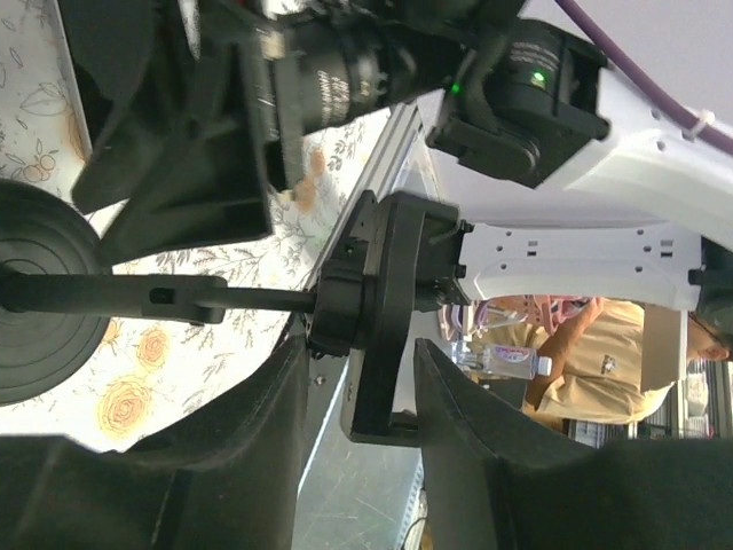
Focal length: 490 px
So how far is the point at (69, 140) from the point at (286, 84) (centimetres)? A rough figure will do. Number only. 16
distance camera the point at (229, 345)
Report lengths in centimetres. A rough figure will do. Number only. 41
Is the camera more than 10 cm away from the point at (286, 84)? yes
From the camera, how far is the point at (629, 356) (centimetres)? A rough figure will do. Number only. 127
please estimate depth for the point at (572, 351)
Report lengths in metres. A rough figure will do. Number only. 1.34
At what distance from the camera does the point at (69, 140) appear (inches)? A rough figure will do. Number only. 11
